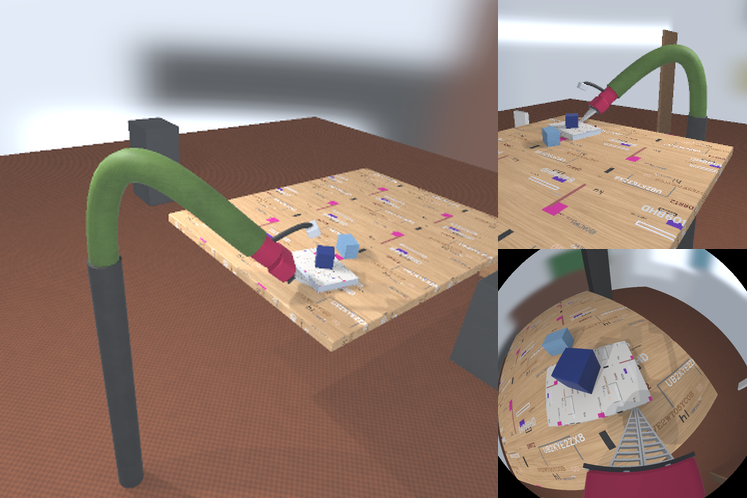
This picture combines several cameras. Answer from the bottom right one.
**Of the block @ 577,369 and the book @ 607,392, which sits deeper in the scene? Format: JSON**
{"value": "book"}

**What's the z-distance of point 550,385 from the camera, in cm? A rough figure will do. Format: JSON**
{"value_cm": 14}

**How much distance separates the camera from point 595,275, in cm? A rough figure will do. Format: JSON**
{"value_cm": 57}

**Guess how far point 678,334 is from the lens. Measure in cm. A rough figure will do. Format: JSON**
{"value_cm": 154}

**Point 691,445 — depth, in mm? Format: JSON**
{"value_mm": 698}

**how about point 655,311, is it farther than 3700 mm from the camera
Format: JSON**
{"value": false}

